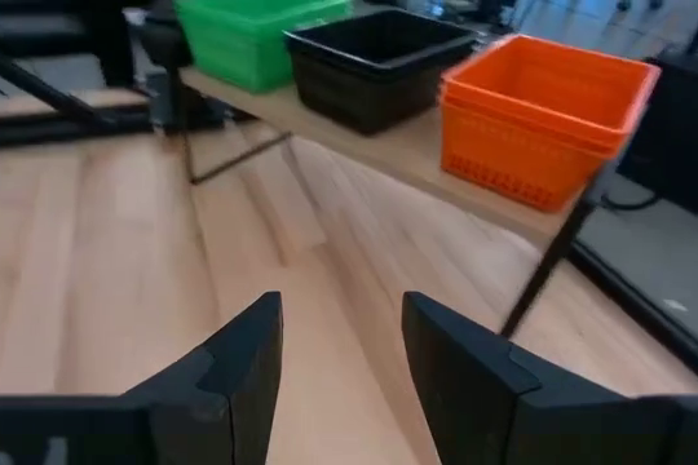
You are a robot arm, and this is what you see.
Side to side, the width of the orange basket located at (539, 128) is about 4.2 inches.
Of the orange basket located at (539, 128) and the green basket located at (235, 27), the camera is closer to the orange basket.
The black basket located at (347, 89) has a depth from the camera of 13.3 inches.
